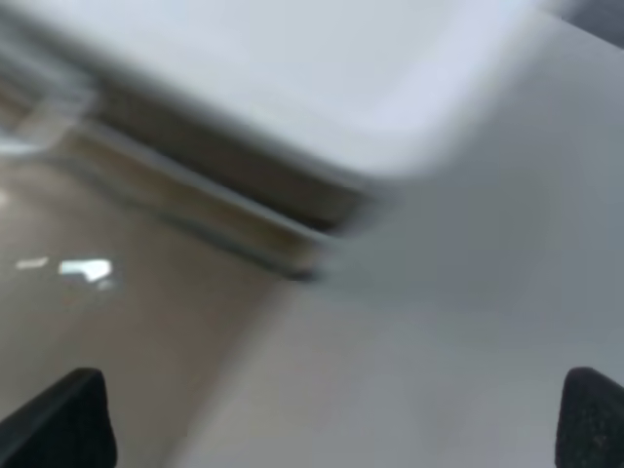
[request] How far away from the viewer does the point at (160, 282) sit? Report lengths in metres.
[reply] The camera is 0.443 metres from the point at (160, 282).
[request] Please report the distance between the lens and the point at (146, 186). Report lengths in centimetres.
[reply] Around 45.1 centimetres.
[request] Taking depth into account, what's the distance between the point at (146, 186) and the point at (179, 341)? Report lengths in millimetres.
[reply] Looks like 119 millimetres.
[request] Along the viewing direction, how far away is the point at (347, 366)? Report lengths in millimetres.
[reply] 450 millimetres.
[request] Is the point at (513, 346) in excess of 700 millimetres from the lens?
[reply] No
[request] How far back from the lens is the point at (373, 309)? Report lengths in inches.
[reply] Roughly 18.1 inches from the viewpoint.
